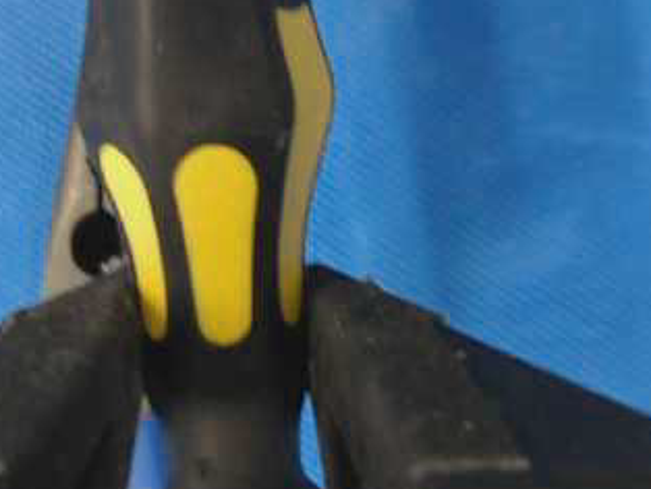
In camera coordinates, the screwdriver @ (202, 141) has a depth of 12.5 cm.
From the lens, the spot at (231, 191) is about 12.7 cm away.
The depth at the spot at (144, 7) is 12.2 cm.
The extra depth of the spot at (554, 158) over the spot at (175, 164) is 8.1 cm.
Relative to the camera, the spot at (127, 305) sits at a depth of 13.8 cm.
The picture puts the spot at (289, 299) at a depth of 13.5 cm.
